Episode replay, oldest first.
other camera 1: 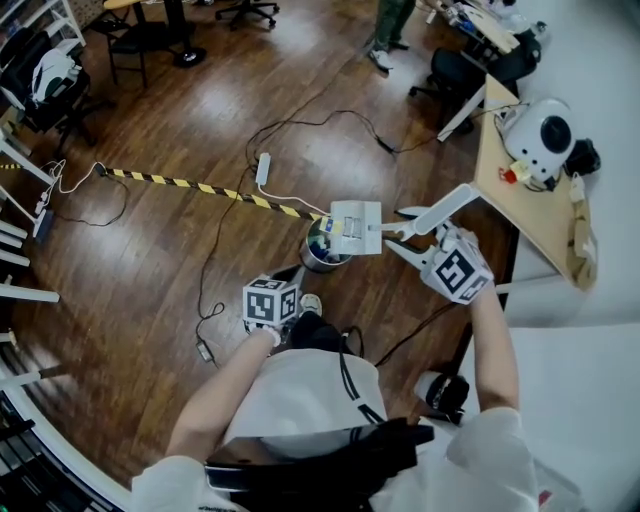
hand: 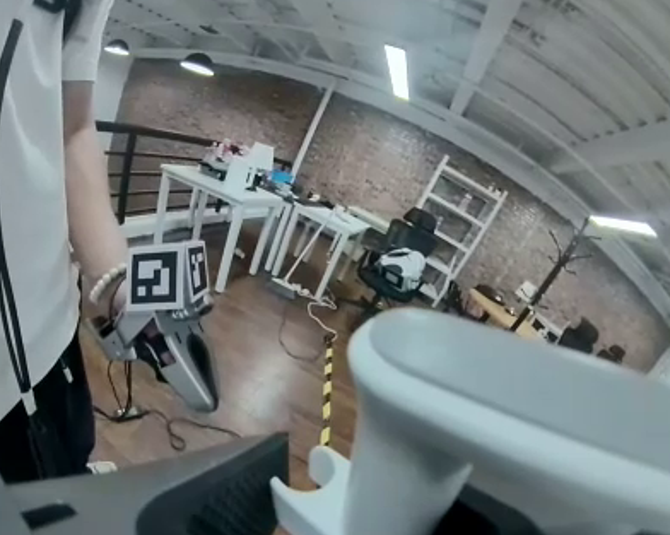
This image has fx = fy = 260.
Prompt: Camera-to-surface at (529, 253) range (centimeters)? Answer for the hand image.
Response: 375 cm

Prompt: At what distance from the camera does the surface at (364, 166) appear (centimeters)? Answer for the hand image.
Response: 424 cm

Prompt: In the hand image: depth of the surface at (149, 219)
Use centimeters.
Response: 226 cm

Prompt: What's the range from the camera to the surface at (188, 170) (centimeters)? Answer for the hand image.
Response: 192 cm

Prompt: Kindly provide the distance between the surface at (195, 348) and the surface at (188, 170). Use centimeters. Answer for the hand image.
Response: 211 cm

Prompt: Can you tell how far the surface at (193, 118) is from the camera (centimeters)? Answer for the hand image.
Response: 469 cm

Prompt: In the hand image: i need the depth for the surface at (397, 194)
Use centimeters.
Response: 419 cm

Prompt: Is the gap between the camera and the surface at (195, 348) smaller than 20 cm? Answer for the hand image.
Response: no

